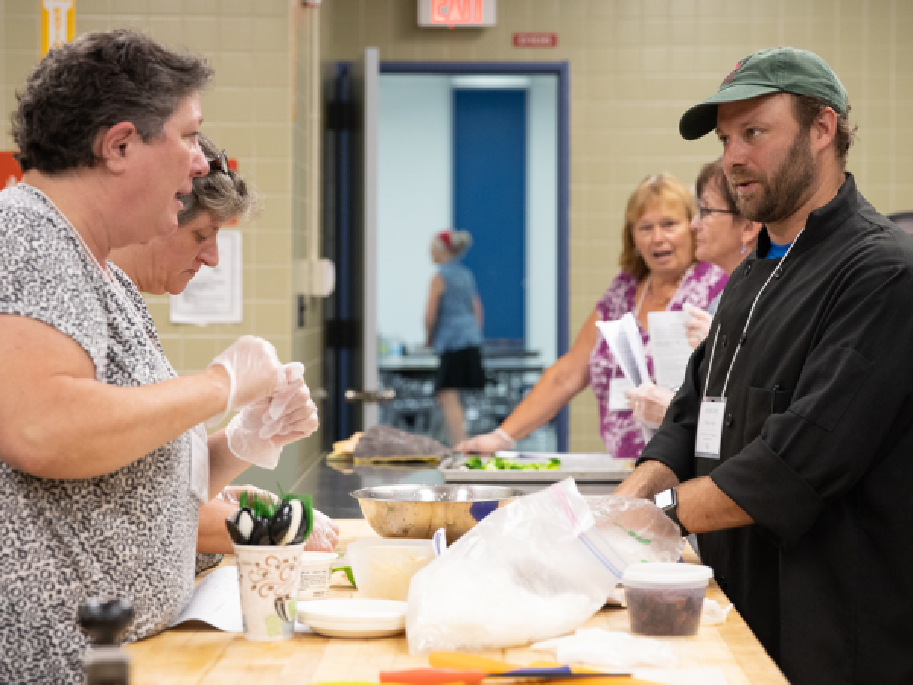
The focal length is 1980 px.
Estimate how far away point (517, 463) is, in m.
4.933
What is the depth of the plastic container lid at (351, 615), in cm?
320.6
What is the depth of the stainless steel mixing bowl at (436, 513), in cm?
359.1
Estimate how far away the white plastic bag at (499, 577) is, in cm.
320.6
